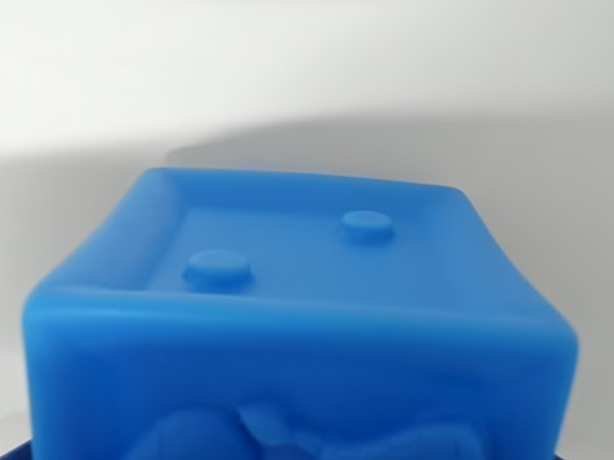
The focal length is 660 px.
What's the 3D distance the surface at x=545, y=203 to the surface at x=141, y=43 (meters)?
about 0.076 m

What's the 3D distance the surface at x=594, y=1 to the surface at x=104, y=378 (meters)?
about 0.094 m

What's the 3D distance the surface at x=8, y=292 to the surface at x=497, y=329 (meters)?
about 0.094 m

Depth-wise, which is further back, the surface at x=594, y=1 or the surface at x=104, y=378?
the surface at x=594, y=1

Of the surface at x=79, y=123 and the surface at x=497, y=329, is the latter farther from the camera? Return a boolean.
false

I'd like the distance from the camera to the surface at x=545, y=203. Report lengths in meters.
about 0.120 m

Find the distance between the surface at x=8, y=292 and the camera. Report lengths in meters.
about 0.126 m

